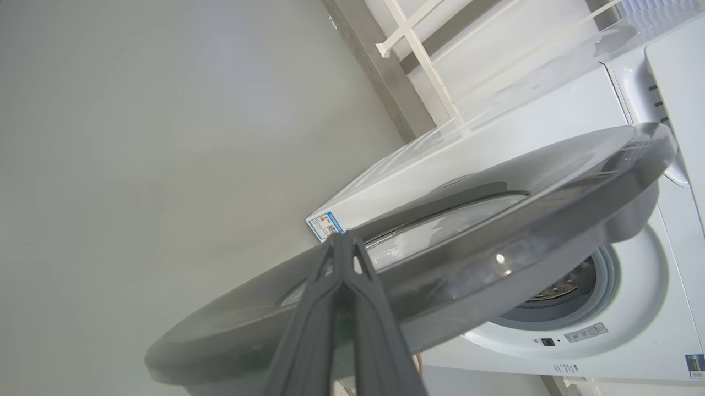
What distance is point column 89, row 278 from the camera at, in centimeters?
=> The camera is 42.4 cm from point column 89, row 278.
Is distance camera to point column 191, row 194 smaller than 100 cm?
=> Yes.
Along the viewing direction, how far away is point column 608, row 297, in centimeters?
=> Its depth is about 42.5 cm.
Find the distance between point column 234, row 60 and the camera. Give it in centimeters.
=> I'd estimate 70.7 cm.
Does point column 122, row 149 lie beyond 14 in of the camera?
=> Yes.
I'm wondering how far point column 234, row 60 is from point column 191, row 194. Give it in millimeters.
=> They're about 381 mm apart.
